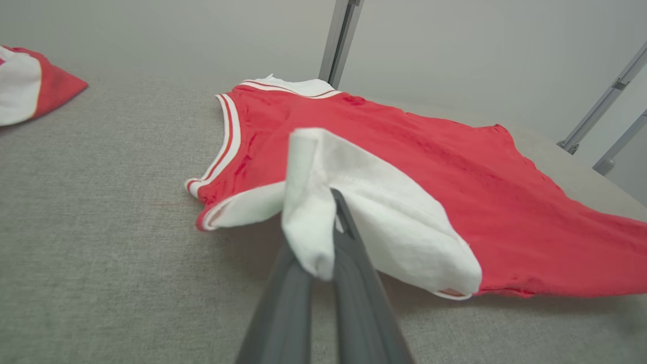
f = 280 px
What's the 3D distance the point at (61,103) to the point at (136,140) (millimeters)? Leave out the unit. 95
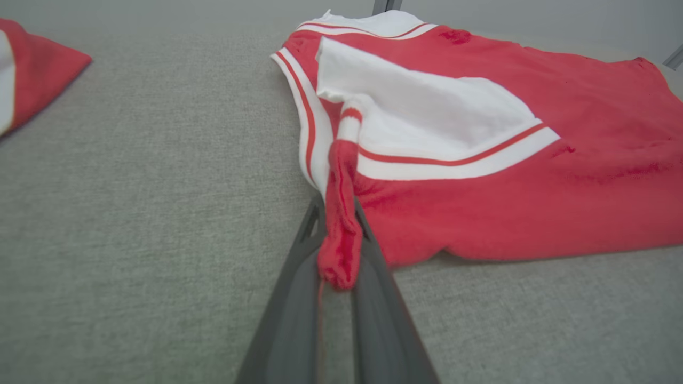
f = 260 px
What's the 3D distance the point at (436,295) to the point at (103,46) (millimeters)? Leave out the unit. 297
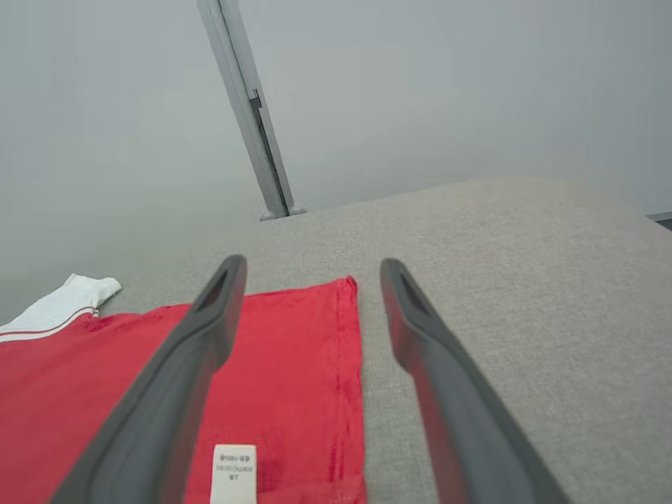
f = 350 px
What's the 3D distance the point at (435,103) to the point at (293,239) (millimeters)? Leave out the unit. 434
